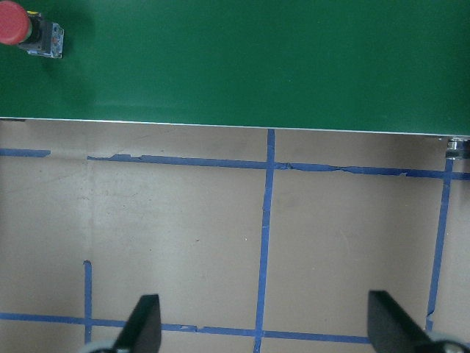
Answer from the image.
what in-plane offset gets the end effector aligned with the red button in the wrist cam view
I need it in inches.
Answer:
left: 8.4 in, up: 7.1 in
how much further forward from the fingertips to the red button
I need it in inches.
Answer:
6.7 in
